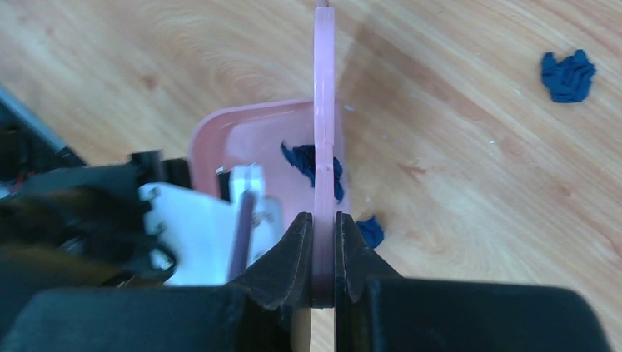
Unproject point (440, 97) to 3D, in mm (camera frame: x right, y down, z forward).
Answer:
(101, -61, 277)

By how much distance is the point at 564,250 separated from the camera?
262mm

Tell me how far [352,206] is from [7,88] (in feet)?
1.329

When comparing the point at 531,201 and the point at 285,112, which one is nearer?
the point at 531,201

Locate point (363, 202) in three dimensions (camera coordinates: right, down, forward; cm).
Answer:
(4.5, 2.3, 30.3)

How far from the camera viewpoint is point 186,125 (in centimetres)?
34.5

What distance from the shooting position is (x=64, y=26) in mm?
374

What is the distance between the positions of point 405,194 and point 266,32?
0.601 feet

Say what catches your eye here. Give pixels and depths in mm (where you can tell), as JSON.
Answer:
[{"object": "dark-blue paper scraps", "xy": [308, 160]}, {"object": "pink brush", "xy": [324, 98], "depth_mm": 139}]

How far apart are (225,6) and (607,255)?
36.9 centimetres

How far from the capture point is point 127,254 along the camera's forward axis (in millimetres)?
200

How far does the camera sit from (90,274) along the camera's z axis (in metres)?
0.112

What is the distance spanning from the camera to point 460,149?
0.907ft

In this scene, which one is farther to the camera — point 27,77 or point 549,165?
point 27,77

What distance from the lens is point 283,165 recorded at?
319 mm

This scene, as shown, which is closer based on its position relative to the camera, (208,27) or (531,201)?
(531,201)

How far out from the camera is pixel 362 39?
0.289m

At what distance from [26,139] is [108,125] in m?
0.102
